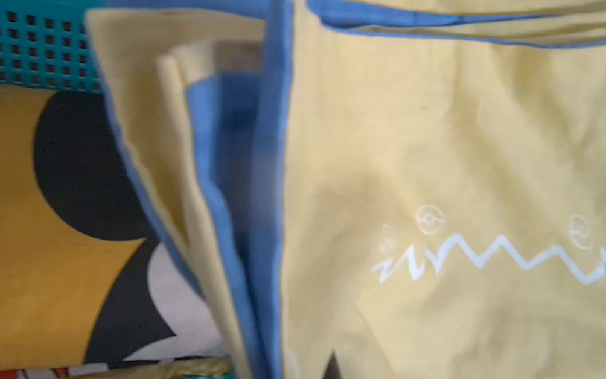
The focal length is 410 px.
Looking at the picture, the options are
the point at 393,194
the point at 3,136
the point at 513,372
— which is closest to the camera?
the point at 393,194

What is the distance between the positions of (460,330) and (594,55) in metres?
0.100

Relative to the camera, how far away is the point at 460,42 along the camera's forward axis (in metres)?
0.126

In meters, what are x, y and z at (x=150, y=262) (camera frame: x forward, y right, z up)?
(0.302, -0.112, -0.048)

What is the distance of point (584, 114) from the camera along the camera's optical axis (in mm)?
147

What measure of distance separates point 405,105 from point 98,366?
0.268 meters

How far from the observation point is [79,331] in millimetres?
276

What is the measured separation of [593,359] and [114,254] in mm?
275

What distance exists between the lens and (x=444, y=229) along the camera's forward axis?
0.464 feet

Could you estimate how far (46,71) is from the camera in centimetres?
28.3

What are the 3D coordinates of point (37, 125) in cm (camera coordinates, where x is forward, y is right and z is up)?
(27.0, -18.3, 4.2)

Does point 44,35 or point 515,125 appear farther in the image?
point 44,35

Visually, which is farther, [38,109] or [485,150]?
[38,109]

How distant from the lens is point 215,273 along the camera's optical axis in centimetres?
7.7

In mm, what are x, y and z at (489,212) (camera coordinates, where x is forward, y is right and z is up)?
(148, 65, -7)

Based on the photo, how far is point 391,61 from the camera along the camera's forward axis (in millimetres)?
116

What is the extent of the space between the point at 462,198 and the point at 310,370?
88 millimetres

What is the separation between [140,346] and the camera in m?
0.291

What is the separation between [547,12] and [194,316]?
27.6 cm

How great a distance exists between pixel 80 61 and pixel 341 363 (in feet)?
0.919

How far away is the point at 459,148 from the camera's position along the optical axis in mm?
139

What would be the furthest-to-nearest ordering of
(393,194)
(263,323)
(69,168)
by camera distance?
1. (69,168)
2. (393,194)
3. (263,323)

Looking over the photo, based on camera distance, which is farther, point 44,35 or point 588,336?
point 44,35
